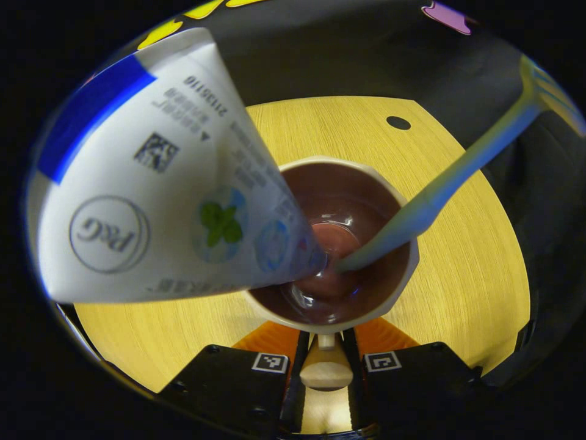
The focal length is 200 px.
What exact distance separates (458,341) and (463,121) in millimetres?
499

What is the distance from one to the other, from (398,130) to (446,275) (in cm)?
30.6

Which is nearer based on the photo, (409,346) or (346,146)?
(409,346)

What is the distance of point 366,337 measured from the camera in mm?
78

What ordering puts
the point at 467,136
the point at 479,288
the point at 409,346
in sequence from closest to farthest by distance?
the point at 409,346
the point at 479,288
the point at 467,136

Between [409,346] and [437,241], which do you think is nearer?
[409,346]

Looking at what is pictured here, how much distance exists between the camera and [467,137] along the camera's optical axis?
275mm

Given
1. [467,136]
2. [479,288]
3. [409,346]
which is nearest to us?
[409,346]

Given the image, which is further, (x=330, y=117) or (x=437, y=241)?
(x=330, y=117)

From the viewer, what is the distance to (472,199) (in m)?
0.228

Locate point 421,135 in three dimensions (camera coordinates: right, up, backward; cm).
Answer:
(24.6, 19.8, -29.2)

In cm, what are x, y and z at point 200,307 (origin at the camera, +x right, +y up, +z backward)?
(-12.3, -12.2, -20.6)

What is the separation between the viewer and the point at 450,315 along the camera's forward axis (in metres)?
0.163

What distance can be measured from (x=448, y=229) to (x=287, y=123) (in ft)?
1.152

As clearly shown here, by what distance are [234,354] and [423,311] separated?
22.5 centimetres

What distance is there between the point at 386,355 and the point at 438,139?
0.428 meters

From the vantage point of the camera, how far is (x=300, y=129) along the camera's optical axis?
0.323 m

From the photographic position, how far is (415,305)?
7.13 inches

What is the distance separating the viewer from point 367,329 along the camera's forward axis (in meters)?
0.085

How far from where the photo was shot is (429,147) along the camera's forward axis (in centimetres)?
28.1

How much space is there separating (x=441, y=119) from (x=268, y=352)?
1.733 ft

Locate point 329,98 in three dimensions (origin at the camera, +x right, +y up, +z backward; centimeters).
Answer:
(6.8, 31.4, -35.9)

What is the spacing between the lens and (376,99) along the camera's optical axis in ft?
1.126
